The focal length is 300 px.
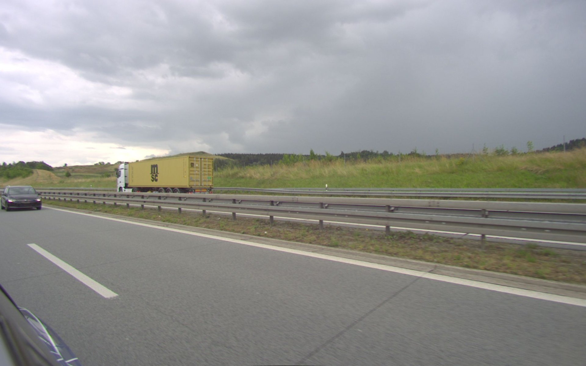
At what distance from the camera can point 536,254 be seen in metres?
5.44

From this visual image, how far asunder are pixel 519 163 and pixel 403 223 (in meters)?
19.4

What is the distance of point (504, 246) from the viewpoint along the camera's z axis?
599 cm

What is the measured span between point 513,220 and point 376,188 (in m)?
18.4

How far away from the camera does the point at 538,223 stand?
5293mm

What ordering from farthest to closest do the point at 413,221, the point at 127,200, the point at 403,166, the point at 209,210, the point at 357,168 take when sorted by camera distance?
the point at 357,168 → the point at 403,166 → the point at 127,200 → the point at 209,210 → the point at 413,221

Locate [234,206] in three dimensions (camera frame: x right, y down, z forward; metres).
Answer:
(-1.94, 0.87, 10.91)

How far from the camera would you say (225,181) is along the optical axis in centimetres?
2521

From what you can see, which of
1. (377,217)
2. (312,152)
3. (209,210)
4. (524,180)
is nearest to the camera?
(377,217)

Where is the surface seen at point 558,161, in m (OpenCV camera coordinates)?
(17.31, -1.29, 19.55)

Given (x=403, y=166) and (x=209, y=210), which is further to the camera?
(x=403, y=166)

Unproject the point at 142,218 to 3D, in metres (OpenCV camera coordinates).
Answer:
(-6.77, 1.65, 14.16)

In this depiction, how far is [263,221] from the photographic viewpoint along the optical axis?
10.5m

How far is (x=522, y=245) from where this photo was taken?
5.81m

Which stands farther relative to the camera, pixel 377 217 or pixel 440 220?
pixel 377 217

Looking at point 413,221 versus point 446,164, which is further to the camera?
point 446,164

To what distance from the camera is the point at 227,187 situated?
25175mm

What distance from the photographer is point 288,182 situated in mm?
32886

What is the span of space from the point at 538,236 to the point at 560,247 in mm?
923

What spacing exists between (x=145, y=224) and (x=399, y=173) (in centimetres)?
2069

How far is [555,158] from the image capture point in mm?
19838

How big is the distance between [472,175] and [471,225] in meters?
18.7

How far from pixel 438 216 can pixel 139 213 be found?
14492 mm
